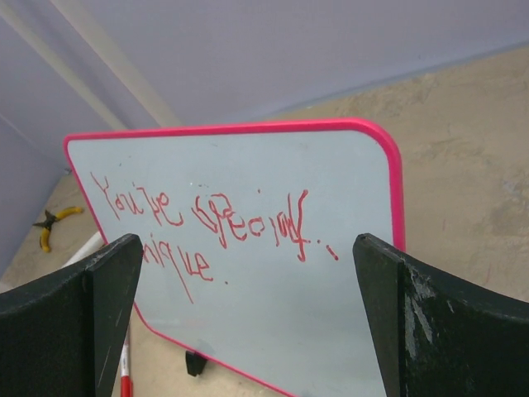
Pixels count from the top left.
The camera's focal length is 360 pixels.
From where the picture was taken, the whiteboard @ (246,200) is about twenty-six centimetres away.
